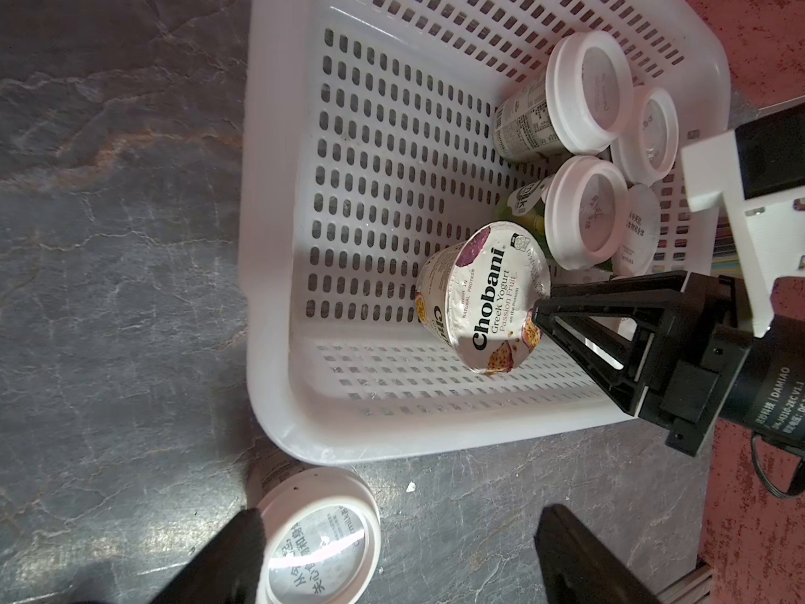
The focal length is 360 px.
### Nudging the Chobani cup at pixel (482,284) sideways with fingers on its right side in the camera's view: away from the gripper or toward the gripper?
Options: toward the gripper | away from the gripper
toward the gripper

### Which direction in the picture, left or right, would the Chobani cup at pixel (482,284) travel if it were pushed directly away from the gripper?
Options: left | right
right

